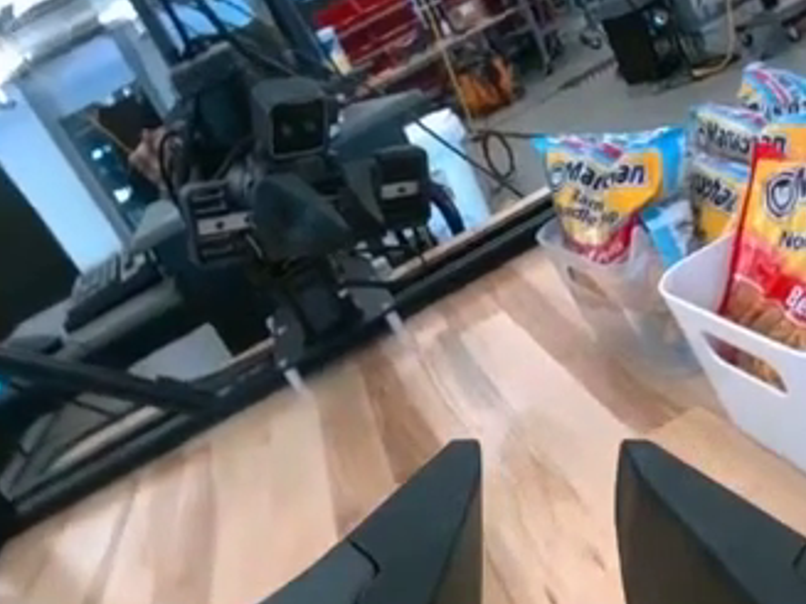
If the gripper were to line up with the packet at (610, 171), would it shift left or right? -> The answer is right.
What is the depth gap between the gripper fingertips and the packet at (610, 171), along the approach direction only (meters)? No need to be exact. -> Roughly 0.36m ahead of the tips.
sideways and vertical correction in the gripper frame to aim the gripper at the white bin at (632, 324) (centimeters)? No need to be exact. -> The gripper should go 8cm right and 10cm down.
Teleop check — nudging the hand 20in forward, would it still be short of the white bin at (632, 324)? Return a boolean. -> false
